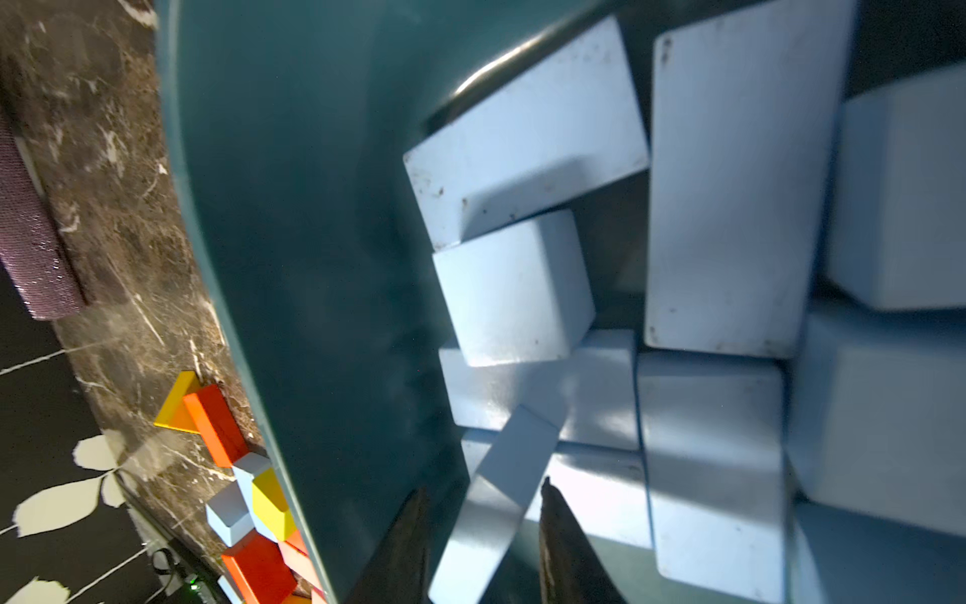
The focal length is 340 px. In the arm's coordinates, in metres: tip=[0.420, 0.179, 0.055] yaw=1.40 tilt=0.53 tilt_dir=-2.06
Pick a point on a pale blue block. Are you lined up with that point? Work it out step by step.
Pale blue block: at (709, 399)
Spot straight below the gripper: (480, 503)
Offset right in the picture ~ 0.049 m
Offset up in the picture ~ 0.035 m
Picture right, in the arm's axes = (cos(yaw), sin(yaw)) = (cos(1.40), sin(1.40)) = (0.170, 0.985)
Picture up, in the arm's axes = (-sin(yaw), cos(yaw)) = (-0.985, 0.170)
Move = offset right * picture right + offset up * picture up = 0.049 * (0.170, 0.985) + 0.035 * (-0.985, 0.170) = (-0.026, 0.054) m
New position = tip + move = (0.420, 0.179) + (-0.026, 0.054) = (0.394, 0.233) m
Length of the move = sqrt((-0.026)**2 + 0.054**2) = 0.060 m
Lined up (within 0.02 m)? 0.060 >= 0.02, so no
